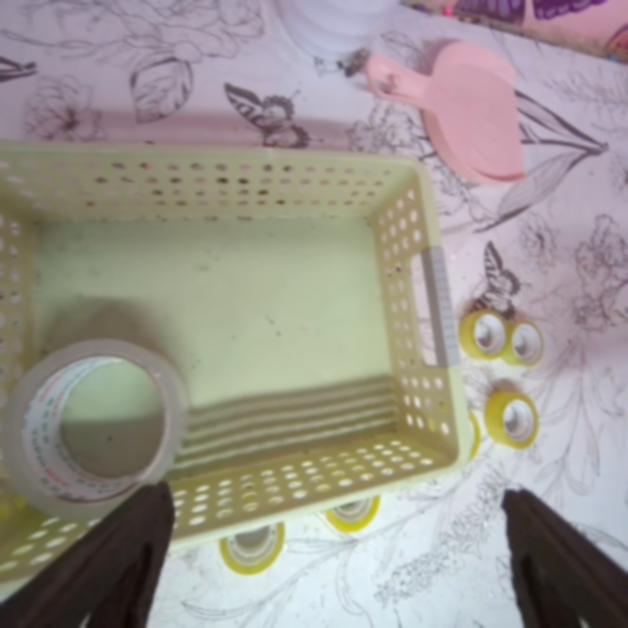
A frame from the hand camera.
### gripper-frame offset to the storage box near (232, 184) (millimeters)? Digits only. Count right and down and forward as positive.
[-76, -47, +203]

